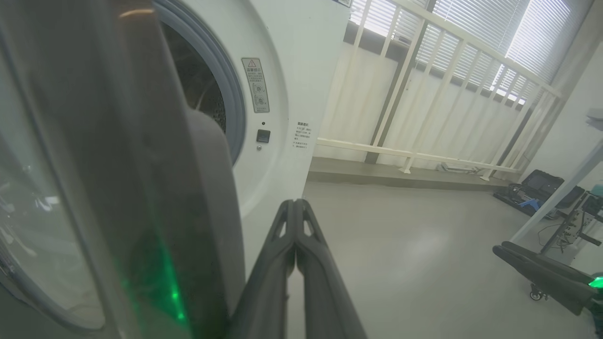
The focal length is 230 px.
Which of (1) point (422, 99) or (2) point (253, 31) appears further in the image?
(1) point (422, 99)

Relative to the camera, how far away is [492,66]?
140.6 cm

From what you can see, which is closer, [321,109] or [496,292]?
[321,109]

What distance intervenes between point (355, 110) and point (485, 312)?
3.552 ft

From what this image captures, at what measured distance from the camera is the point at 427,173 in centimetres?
165.4

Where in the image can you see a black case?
[537, 185]

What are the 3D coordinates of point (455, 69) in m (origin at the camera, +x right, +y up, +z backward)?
(0.919, 0.559, -1.360)

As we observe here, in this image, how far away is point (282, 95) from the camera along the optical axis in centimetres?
36.1

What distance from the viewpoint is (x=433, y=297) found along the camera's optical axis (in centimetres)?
74.2

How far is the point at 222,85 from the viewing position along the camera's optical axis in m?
0.327

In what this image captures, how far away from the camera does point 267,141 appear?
0.391m

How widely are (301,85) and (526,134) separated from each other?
232.1cm

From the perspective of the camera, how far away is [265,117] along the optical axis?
0.372 metres

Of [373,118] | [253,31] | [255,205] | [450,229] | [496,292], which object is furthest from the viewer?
[373,118]

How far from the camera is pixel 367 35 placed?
1.152 metres

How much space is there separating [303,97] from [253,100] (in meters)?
0.077

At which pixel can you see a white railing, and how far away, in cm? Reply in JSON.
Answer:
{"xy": [424, 94], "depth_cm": 139.2}

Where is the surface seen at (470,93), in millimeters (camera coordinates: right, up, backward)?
(1092, 454, -1472)

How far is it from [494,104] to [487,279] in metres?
1.273
